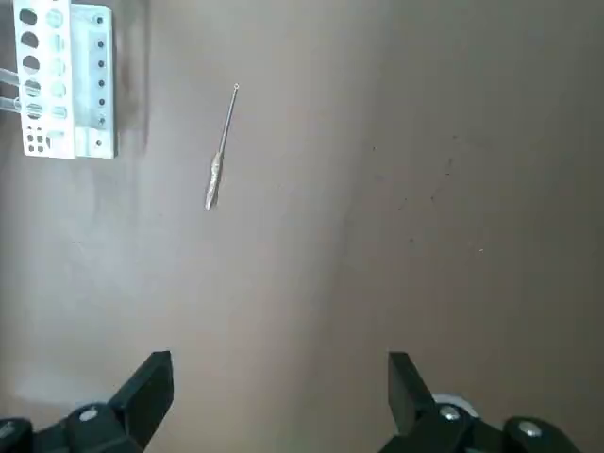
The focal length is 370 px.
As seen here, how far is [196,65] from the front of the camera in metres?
0.548

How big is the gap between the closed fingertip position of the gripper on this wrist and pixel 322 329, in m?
0.474

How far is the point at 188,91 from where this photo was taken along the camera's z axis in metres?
0.555

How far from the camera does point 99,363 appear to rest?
0.644m

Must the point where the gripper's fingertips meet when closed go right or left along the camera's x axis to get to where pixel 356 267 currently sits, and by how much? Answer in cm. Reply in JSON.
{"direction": "right", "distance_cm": 9.4}

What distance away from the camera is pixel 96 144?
22.04 inches

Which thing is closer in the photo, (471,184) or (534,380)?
(471,184)

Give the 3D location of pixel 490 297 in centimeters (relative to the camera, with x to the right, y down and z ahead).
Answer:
(30.4, 11.3, 59.0)

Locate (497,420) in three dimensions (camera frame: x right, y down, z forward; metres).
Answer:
(0.337, 0.333, 0.627)

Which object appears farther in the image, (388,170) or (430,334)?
(430,334)

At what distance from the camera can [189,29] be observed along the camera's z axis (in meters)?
0.539

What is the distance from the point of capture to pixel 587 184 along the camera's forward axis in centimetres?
55.2

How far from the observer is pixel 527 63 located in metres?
0.526

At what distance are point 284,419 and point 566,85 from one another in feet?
2.294

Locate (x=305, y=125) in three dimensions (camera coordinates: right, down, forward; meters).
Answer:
(0.003, -0.155, 0.556)

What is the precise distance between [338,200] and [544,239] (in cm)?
32.9

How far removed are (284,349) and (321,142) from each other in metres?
0.350

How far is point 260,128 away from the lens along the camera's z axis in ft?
1.837

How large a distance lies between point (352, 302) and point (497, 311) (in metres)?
0.238

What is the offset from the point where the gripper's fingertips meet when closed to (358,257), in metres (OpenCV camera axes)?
(0.097, -0.008, 0.433)

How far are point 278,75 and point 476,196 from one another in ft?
1.161

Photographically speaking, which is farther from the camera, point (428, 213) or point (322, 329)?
point (322, 329)

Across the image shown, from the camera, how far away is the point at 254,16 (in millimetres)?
532

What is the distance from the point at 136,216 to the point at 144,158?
96 millimetres

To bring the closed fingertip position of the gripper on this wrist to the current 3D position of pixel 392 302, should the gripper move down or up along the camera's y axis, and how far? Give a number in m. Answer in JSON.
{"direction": "down", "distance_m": 0.068}
